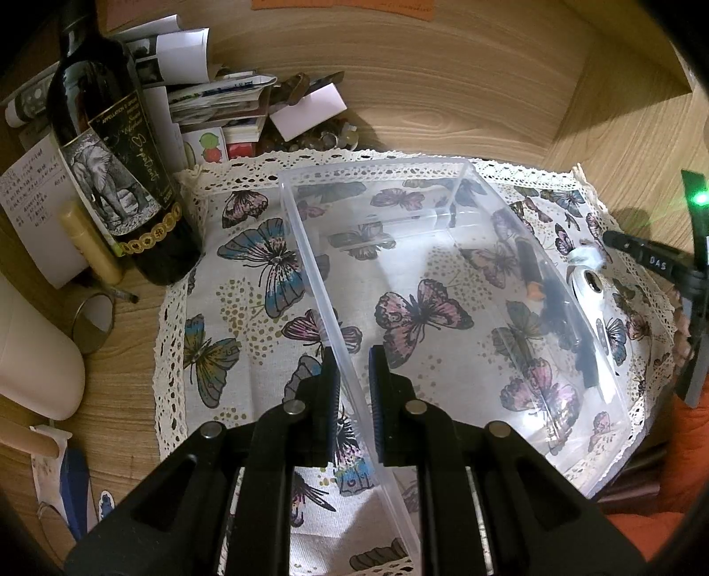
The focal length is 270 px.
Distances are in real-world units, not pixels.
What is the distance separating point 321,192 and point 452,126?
28.8 centimetres

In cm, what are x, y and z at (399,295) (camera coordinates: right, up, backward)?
(3.5, -0.7, -21.2)

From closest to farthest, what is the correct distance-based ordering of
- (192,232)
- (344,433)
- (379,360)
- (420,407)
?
(420,407) < (379,360) < (344,433) < (192,232)

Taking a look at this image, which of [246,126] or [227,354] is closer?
[227,354]

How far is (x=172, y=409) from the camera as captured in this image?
14.3 cm

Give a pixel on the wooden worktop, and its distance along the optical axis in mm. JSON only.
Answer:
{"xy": [443, 89], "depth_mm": 289}

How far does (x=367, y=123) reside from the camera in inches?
12.56

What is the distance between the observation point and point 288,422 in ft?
0.23

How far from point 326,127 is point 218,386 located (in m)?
0.28

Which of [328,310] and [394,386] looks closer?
[394,386]

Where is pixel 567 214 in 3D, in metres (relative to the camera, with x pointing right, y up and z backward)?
(0.336, 0.113, -0.324)

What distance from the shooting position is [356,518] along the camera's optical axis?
121 millimetres

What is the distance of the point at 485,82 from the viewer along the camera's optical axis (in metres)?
0.28

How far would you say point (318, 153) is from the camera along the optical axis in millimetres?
237

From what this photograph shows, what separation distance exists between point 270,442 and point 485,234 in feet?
0.70

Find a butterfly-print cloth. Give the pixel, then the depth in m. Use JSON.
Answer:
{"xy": [248, 275], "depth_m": 0.207}

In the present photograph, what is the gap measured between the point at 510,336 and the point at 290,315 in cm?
18.0

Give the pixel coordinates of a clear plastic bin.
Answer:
(443, 247)

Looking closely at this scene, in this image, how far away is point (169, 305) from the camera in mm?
192

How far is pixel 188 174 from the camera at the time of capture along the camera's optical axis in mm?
193

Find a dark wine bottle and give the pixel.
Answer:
(115, 177)
